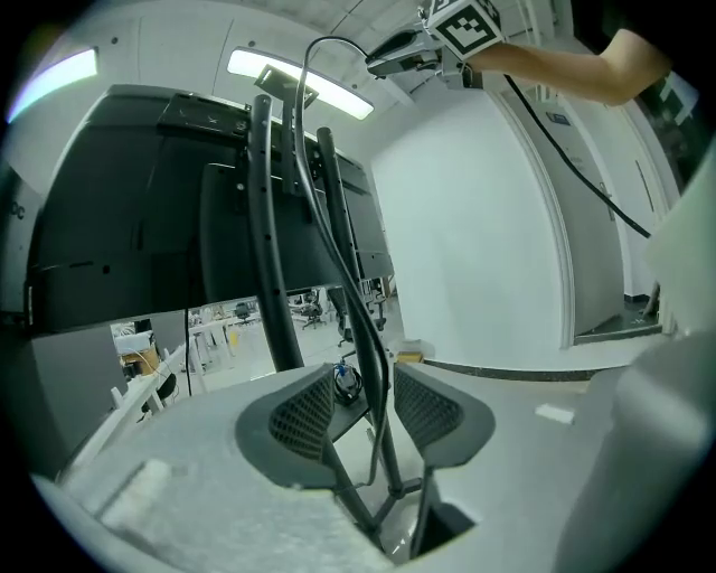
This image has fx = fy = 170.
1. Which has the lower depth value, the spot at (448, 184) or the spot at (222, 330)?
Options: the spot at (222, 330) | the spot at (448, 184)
the spot at (448, 184)
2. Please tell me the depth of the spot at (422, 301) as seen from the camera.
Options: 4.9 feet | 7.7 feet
4.9 feet
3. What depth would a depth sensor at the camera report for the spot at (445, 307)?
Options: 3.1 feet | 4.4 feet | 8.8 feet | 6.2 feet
4.4 feet
